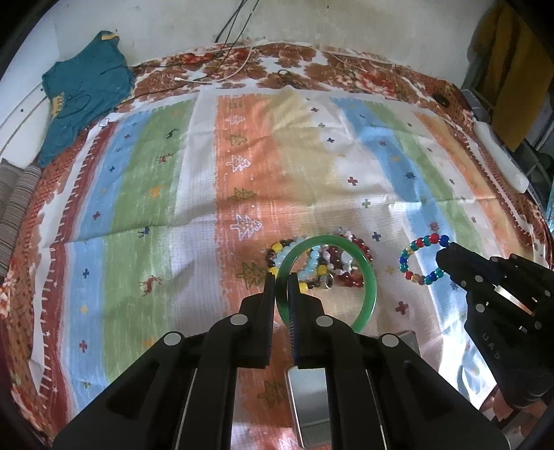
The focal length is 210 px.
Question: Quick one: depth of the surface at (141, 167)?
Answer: Somewhere near 33 centimetres.

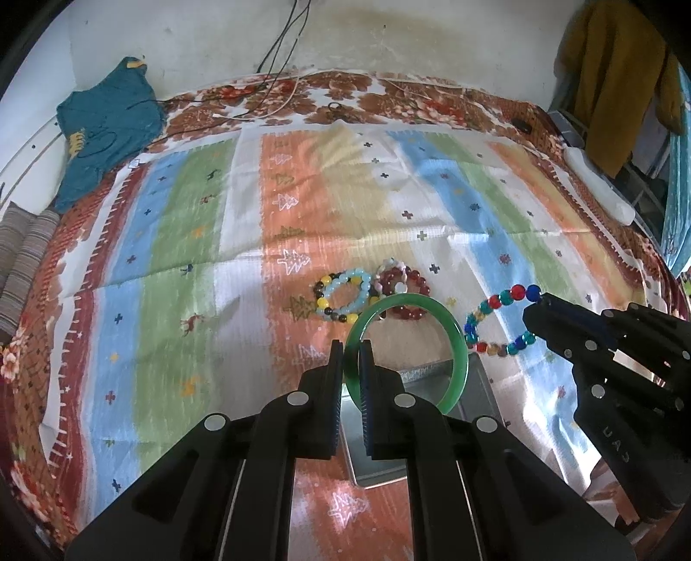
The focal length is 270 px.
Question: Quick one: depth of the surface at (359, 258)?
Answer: Somewhere near 37 centimetres.

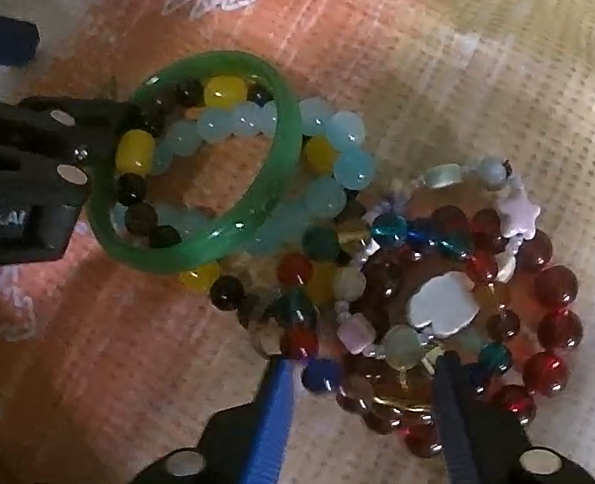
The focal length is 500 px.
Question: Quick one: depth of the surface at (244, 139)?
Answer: Somewhere near 16 centimetres.

